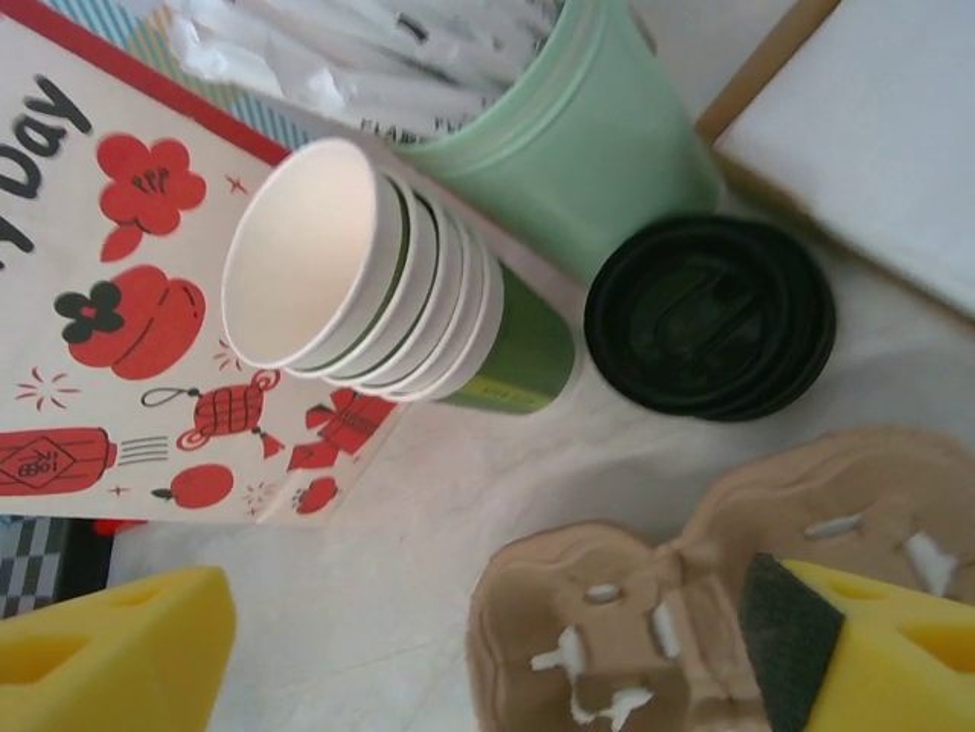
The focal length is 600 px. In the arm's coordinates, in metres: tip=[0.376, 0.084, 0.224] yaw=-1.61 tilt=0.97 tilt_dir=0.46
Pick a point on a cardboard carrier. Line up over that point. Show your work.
Cardboard carrier: pixel (671, 612)
Where the gripper would land: (773, 589)
Offset right in the image ≈ -0.031 m
Offset up in the image ≈ -0.008 m
Image right, in the arm's axes = (cos(yaw), sin(yaw)) = (cos(-1.61), sin(-1.61)) = (-0.039, -0.999)
Image up, in the arm's axes = (-sin(yaw), cos(yaw)) = (0.999, -0.039)
Move = offset right · image right + offset up · image up = -0.031 · (-0.039, -0.999) + (-0.008) · (0.999, -0.039) = (-0.007, 0.031) m
Target = tip + move = (0.376, 0.084) + (-0.007, 0.031) = (0.369, 0.115) m
Length of the move = √((-0.007)² + 0.031²) = 0.032 m
Already lined up (within 0.02 m)? 0.032 ≥ 0.02, so no
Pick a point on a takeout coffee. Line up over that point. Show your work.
Takeout coffee: pixel (526, 348)
Where the gripper would land: (773, 589)
Offset right in the image ≈ -0.080 m
Offset up in the image ≈ 0.110 m
Image right, in the arm's axes = (cos(yaw), sin(yaw)) = (cos(-1.61), sin(-1.61)) = (-0.039, -0.999)
Image up, in the arm's axes = (-sin(yaw), cos(yaw)) = (0.999, -0.039)
Move = offset right · image right + offset up · image up = -0.080 · (-0.039, -0.999) + 0.110 · (0.999, -0.039) = (0.113, 0.076) m
Target = tip + move = (0.376, 0.084) + (0.113, 0.076) = (0.489, 0.160) m
Length of the move = √(0.113² + 0.076²) = 0.136 m
Already lined up (within 0.02 m)? 0.136 ≥ 0.02, so no
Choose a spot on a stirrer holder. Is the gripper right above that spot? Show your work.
Stirrer holder: pixel (579, 138)
Where the gripper would land: (773, 589)
Offset right in the image ≈ -0.017 m
Offset up in the image ≈ 0.161 m
Image right, in the arm's axes = (cos(yaw), sin(yaw)) = (cos(-1.61), sin(-1.61)) = (-0.039, -0.999)
Image up, in the arm's axes = (-sin(yaw), cos(yaw)) = (0.999, -0.039)
Move = offset right · image right + offset up · image up = -0.017 · (-0.039, -0.999) + 0.161 · (0.999, -0.039) = (0.162, 0.011) m
Target = tip + move = (0.376, 0.084) + (0.162, 0.011) = (0.538, 0.095) m
Length of the move = √(0.162² + 0.011²) = 0.162 m
Lined up (within 0.02 m)? 0.162 ≥ 0.02, so no
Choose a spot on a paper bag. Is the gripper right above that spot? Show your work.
Paper bag: pixel (92, 305)
Where the gripper would land: (773, 589)
Offset right in the image ≈ -0.203 m
Offset up in the image ≈ 0.112 m
Image right, in the arm's axes = (cos(yaw), sin(yaw)) = (cos(-1.61), sin(-1.61)) = (-0.039, -0.999)
Image up, in the arm's axes = (-sin(yaw), cos(yaw)) = (0.999, -0.039)
Move = offset right · image right + offset up · image up = -0.203 · (-0.039, -0.999) + 0.112 · (0.999, -0.039) = (0.120, 0.198) m
Target = tip + move = (0.376, 0.084) + (0.120, 0.198) = (0.496, 0.282) m
Length of the move = √(0.120² + 0.198²) = 0.232 m
Lined up (within 0.02 m)? 0.232 ≥ 0.02, so no
